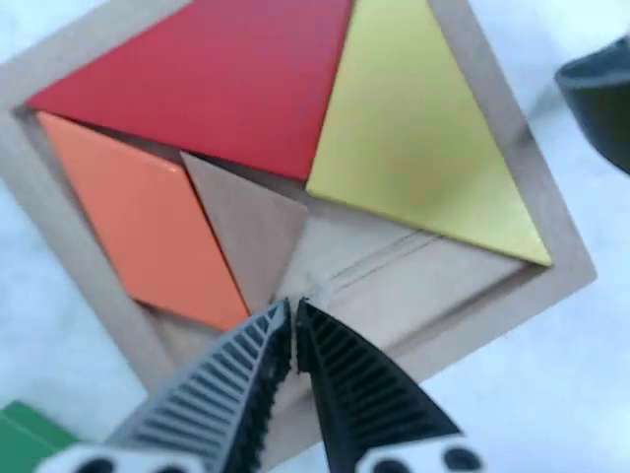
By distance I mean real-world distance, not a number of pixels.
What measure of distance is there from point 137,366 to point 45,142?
0.062 meters

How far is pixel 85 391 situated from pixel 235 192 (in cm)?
6.9

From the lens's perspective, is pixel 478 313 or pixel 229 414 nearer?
pixel 229 414

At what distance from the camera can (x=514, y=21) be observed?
0.394ft

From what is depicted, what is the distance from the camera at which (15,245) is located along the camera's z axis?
11.6 cm

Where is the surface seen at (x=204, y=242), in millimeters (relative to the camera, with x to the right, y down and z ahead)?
(-28, 1, 114)

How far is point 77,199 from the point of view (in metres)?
0.113

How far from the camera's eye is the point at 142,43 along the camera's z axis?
0.351 ft

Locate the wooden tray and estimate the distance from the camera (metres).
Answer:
[512, 138], 0.116 metres

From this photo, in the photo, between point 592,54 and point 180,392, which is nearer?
point 180,392

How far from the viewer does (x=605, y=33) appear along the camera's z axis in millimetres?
122

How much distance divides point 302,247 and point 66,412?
79 mm

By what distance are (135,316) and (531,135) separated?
0.375ft

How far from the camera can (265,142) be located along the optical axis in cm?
11.1

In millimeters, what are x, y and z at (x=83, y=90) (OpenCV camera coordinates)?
(-56, -36, 107)

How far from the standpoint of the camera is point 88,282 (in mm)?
119

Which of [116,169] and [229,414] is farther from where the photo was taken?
[116,169]

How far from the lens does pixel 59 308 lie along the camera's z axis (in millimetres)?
119
